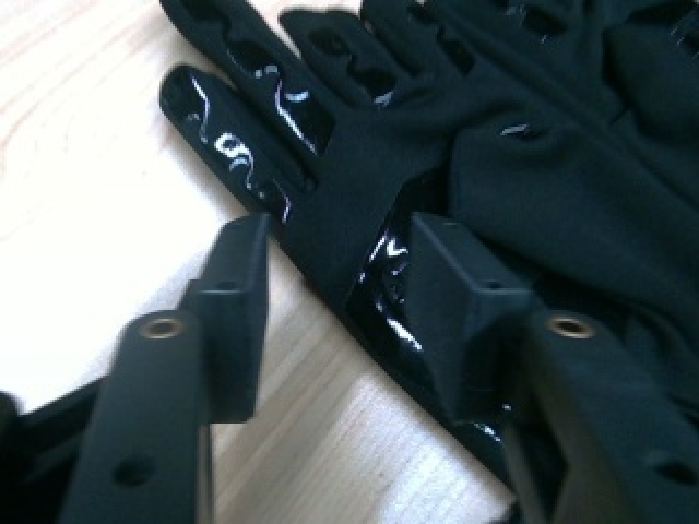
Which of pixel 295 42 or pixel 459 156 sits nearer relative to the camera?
pixel 459 156

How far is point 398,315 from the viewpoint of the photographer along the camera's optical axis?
0.11 metres

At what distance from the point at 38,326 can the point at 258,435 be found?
0.06 meters

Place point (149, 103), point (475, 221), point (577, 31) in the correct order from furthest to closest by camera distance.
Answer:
point (577, 31) > point (149, 103) > point (475, 221)

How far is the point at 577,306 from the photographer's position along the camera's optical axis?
0.386 ft

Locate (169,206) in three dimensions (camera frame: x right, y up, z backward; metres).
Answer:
(-0.049, 0.015, -0.125)

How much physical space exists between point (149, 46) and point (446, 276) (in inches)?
4.81

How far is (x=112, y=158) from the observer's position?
0.418ft

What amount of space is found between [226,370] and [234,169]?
0.07 meters

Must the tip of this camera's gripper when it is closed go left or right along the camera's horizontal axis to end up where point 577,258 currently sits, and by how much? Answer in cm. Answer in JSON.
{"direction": "right", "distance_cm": 5.3}

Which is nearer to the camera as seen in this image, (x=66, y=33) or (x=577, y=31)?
(x=66, y=33)

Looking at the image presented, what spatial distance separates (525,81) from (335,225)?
7.7 centimetres

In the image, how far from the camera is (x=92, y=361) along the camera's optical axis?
0.350 ft

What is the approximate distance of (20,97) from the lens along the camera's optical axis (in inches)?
5.07

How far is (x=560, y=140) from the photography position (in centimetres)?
13.2

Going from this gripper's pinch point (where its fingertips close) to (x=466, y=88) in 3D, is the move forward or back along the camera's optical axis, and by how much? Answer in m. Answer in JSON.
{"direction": "forward", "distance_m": 0.027}

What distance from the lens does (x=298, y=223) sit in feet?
0.40

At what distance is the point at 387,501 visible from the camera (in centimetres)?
10.9

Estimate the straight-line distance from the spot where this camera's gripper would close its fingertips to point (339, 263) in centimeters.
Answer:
0.6

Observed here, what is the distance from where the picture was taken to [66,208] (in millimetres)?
119

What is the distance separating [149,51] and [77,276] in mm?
77

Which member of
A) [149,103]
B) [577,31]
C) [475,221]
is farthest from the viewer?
[577,31]

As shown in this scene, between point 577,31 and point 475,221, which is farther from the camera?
point 577,31

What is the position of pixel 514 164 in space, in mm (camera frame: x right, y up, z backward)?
(42, 25, -127)

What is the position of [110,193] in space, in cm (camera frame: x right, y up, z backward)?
(-6.5, 1.9, -12.3)

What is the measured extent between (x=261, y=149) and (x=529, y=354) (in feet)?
0.28

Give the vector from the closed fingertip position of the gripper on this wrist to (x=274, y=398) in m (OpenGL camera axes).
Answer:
(-0.018, -0.031, 0.000)
